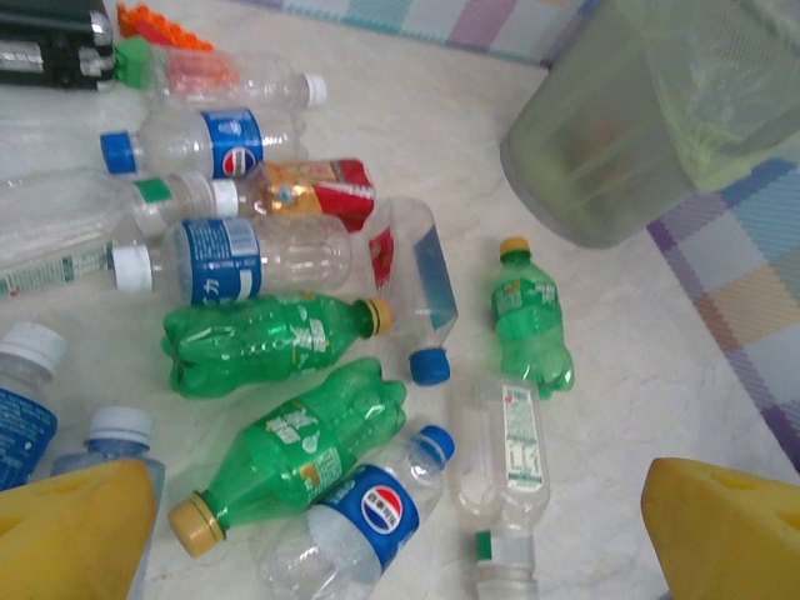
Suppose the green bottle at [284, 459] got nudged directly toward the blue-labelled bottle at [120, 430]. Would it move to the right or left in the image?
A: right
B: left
B
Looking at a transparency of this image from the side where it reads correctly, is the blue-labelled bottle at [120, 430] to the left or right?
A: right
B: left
B
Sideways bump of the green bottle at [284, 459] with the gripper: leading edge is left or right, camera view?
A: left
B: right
A
